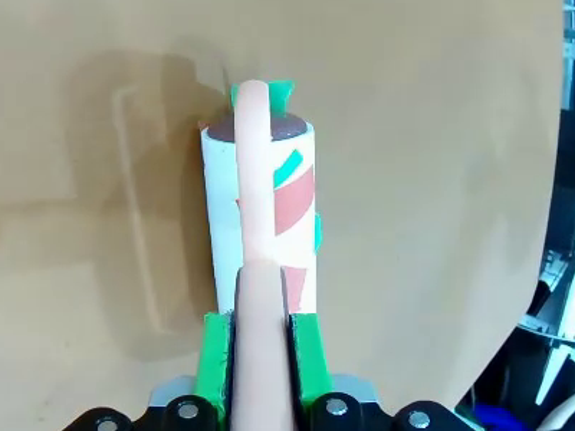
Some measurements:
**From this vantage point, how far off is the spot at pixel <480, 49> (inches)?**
about 15.9 inches

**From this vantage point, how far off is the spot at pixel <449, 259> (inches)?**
about 17.8 inches

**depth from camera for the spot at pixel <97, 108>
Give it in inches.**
about 6.8 inches

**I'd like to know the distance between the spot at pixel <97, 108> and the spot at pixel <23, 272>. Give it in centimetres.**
about 6.4 centimetres

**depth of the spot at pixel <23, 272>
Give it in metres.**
about 0.168 metres

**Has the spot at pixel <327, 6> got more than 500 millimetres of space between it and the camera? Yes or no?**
no

